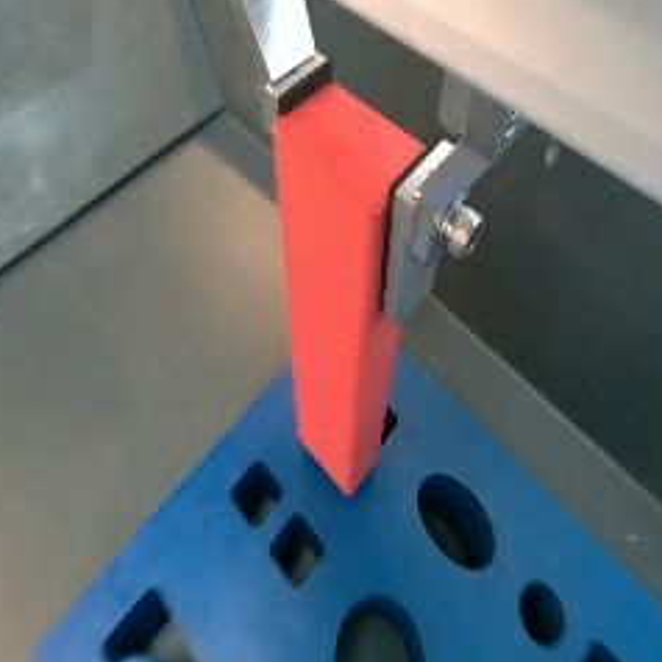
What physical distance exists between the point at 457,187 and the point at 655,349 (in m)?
0.228

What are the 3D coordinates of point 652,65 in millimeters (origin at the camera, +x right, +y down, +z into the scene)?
(46, -28, 62)

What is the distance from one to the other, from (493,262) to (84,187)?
0.362 meters

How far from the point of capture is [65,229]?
39.3cm

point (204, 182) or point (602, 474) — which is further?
point (204, 182)

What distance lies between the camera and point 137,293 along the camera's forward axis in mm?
361

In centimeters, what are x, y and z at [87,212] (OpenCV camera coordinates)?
(-22.7, -8.3, 40.2)

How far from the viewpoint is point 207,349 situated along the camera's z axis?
33.7 centimetres

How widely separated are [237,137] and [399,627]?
369 mm

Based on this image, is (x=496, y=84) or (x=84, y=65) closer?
(x=496, y=84)

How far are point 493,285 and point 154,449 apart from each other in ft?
0.849

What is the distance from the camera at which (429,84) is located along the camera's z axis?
30.4cm

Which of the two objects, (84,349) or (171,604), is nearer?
(171,604)

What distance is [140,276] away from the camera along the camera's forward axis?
0.368 m

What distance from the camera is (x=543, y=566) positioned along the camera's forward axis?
0.221 metres

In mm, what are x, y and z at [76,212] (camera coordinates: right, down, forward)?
(-235, -82, 397)

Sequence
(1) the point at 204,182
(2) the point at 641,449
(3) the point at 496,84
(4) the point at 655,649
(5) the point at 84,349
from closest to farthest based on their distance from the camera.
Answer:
(3) the point at 496,84
(4) the point at 655,649
(2) the point at 641,449
(5) the point at 84,349
(1) the point at 204,182

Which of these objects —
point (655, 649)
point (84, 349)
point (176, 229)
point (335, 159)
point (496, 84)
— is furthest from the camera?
point (176, 229)

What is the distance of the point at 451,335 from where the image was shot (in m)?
0.342

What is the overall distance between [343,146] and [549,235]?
0.216 metres

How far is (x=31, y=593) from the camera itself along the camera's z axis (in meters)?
0.261

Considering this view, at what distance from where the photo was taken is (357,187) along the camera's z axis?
0.360 feet

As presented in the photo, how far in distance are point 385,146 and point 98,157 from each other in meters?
0.381
